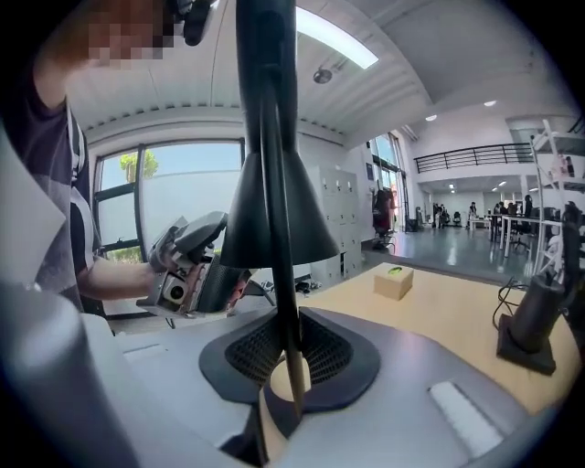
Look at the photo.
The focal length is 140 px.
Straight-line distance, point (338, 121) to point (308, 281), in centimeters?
299.4
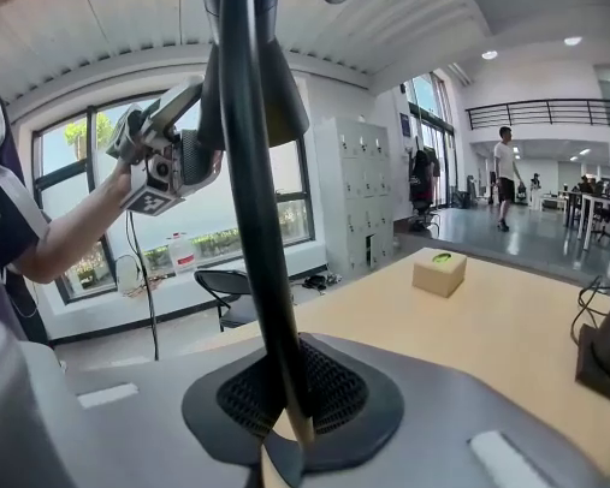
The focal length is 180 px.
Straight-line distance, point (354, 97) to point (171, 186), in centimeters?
301.7
